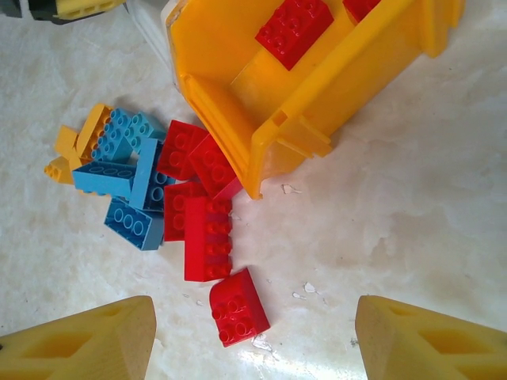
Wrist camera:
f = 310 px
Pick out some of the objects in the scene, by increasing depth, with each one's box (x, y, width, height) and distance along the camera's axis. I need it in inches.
1. red toy brick: [255, 0, 79, 70], 8.7 in
2. red toy brick: [210, 268, 60, 79], 8.8 in
3. red toy brick: [184, 196, 48, 86], 9.3 in
4. red toy brick: [189, 135, 53, 65], 9.8 in
5. red toy brick: [164, 182, 42, 59], 10.5 in
6. red toy brick: [157, 120, 51, 60], 10.6 in
7. light blue toy brick: [129, 139, 46, 73], 10.9 in
8. light blue toy brick: [105, 198, 59, 53], 11.0 in
9. blue toy brick: [72, 162, 64, 38], 11.2 in
10. light blue toy brick: [124, 112, 42, 42], 11.7 in
11. light blue toy brick: [110, 108, 25, 23], 12.4 in
12. light blue toy brick: [91, 122, 41, 41], 12.6 in
13. orange toy brick: [76, 104, 36, 56], 12.9 in
14. orange toy brick: [69, 149, 23, 22], 13.1 in
15. orange toy brick: [55, 125, 23, 35], 13.7 in
16. orange toy brick: [44, 156, 30, 28], 14.0 in

